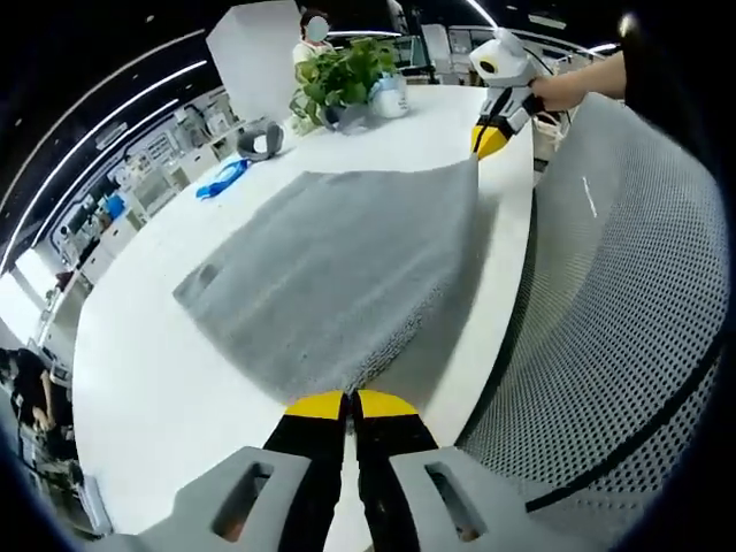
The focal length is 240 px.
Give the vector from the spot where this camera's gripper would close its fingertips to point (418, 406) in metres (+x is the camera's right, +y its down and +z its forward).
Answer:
(0.045, 0.041, 0.031)

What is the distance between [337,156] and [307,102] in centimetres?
35.1

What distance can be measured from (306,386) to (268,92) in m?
3.450

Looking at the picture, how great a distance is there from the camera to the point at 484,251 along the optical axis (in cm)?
23.1

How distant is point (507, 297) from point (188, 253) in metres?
0.518

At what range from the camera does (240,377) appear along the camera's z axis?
0.655 ft

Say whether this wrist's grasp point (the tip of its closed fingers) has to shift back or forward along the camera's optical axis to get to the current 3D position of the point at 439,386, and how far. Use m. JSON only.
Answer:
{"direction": "forward", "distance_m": 0.036}

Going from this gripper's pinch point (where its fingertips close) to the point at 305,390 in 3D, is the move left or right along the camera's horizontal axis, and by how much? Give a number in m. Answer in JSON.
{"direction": "left", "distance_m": 0.039}

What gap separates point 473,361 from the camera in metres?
0.166

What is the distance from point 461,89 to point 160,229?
1.688m

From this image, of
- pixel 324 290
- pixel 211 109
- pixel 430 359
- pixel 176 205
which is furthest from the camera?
pixel 211 109

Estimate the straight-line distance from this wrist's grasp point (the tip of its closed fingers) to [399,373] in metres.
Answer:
0.064

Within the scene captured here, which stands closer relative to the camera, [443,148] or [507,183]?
[507,183]

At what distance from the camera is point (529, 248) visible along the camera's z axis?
0.751 feet

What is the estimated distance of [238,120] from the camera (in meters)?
3.030

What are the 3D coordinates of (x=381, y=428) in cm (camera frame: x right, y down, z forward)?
(0.8, 5.1, 7.2)

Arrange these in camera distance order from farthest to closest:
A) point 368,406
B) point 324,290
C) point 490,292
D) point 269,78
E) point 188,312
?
point 269,78 → point 188,312 → point 324,290 → point 490,292 → point 368,406

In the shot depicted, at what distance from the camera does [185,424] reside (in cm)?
17.2

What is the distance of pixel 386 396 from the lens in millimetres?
95

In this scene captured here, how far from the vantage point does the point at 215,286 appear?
0.291m

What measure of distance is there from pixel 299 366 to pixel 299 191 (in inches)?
12.58

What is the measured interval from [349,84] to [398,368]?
29.22 inches

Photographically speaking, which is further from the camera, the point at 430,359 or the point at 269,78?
the point at 269,78

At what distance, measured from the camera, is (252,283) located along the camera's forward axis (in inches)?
10.77

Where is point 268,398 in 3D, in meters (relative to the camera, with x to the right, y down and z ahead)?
(-0.077, 0.102, 0.182)

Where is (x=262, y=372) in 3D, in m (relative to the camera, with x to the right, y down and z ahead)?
(-0.087, 0.083, 0.197)
